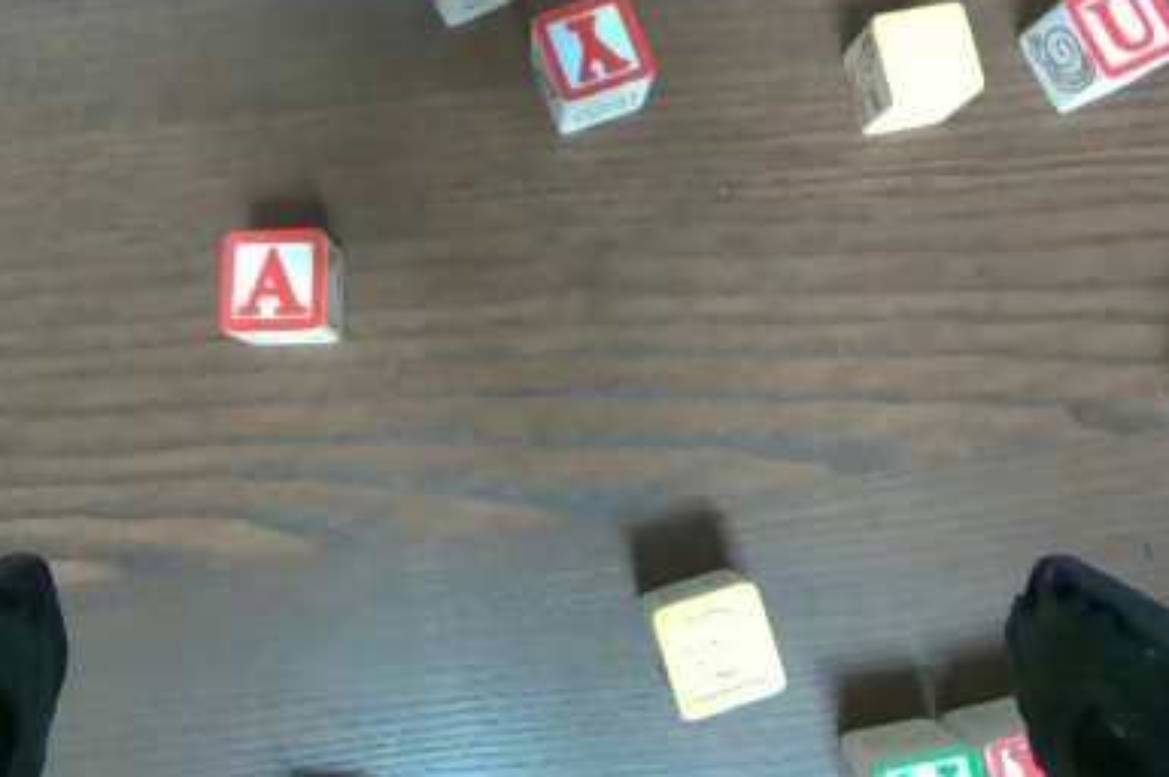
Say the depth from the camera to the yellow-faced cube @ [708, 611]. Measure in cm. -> The depth is 27.2 centimetres.
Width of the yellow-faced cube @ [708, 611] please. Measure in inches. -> I'd say 1.2 inches.
